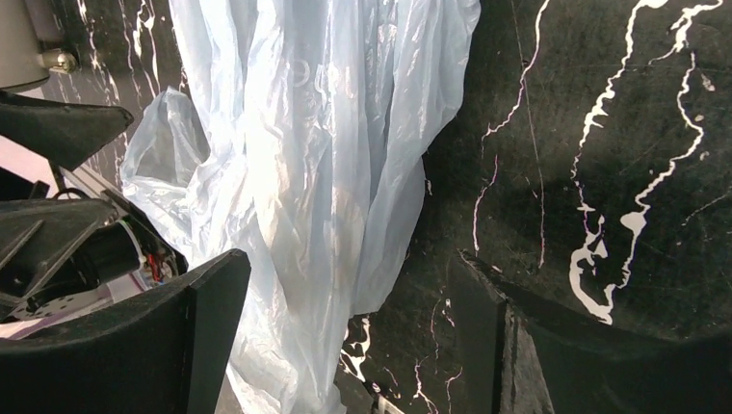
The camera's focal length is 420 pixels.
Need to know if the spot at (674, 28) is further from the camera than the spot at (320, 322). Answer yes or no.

No.

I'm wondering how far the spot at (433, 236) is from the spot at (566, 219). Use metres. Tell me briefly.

About 0.062 m apart.

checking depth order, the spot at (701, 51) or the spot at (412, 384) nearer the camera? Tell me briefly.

The spot at (701, 51) is closer to the camera.

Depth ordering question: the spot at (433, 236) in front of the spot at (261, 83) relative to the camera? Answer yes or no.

No.

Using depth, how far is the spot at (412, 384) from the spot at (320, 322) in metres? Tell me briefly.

Just about 0.114 m.

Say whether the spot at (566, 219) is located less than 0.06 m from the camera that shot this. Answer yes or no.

No.

